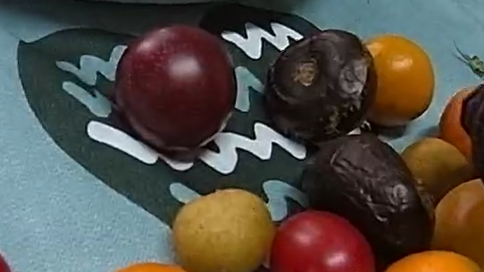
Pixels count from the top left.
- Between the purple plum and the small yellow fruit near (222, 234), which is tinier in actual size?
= small yellow fruit
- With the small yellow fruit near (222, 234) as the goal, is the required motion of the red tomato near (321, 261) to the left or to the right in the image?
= left
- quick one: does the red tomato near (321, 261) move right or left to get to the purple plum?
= left
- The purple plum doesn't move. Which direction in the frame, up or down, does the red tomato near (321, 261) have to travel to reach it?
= up
